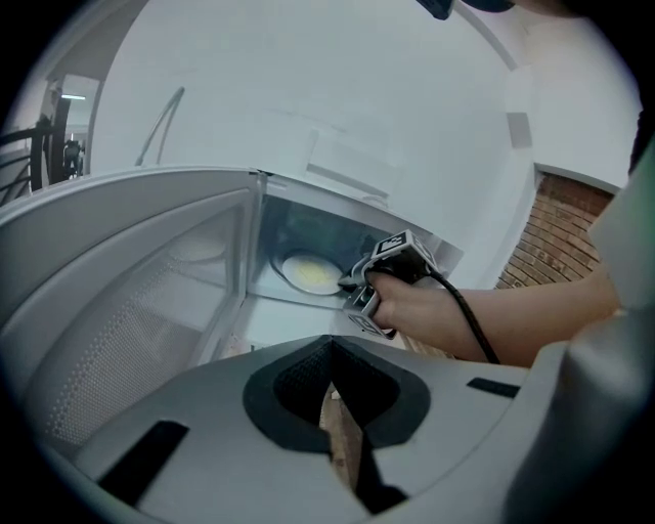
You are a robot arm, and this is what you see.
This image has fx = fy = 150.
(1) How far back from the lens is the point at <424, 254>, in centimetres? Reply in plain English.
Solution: I'd estimate 19.7 cm.
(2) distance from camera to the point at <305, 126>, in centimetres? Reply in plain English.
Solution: The point at <305, 126> sits about 41.4 cm away.
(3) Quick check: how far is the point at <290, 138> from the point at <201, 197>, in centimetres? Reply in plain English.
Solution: It comes to 49.5 cm.
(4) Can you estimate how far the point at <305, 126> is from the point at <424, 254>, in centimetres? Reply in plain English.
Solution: Roughly 53.1 cm in a straight line.
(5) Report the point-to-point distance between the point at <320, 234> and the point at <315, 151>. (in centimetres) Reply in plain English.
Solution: Close to 28.0 cm.
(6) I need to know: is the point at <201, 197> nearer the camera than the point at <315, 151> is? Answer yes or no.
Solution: yes
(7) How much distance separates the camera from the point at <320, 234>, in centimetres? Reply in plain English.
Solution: Estimated at 51.1 cm.
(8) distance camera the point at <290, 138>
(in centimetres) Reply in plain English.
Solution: Maybe 42.7 cm.
